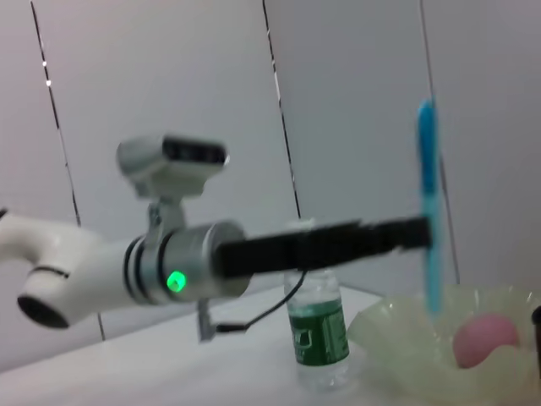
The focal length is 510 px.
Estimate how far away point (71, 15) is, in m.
0.822
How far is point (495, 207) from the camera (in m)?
0.594
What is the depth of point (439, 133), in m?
0.643
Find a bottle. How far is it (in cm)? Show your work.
Pixel: (314, 309)
Endpoints: (292, 335), (345, 326)
Size in the image = √((345 - 292)² + (335 - 326)²) = 54 px
Actual size ≈ 5.6 cm
Depth = focal length × actual size / size in the image = 510 × 5.6 / 54 = 52.9 cm
